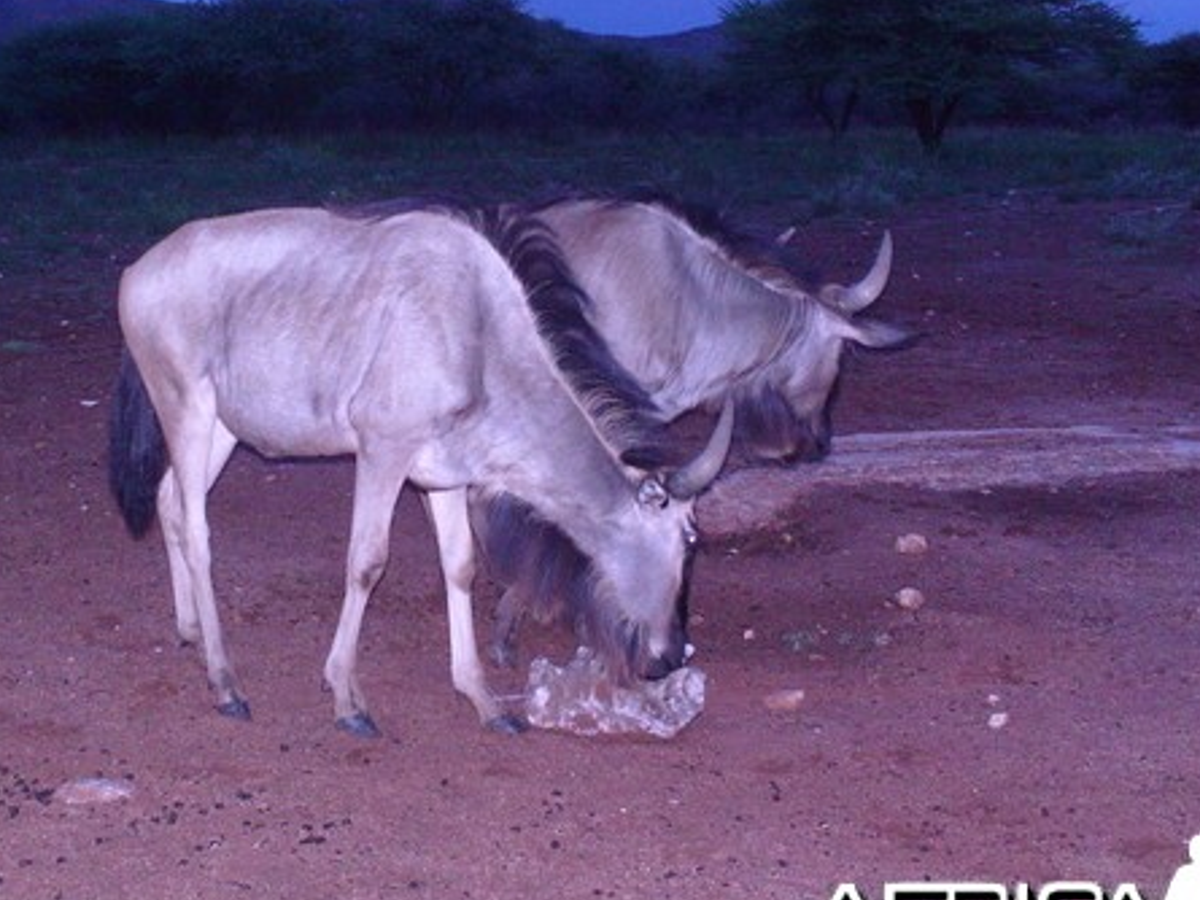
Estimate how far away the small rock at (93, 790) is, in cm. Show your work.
Opposite edges: (52, 795), (134, 789)
Actual span: about 24.5 cm
Span in the image = sqrt((134 - 52)^2 + (795 - 789)^2) = 82 px
Focal length: about 1750 px
Distance from the camera = focal length * actual span / span in the image = 1750 * 24.5 / 82 = 522.9 cm
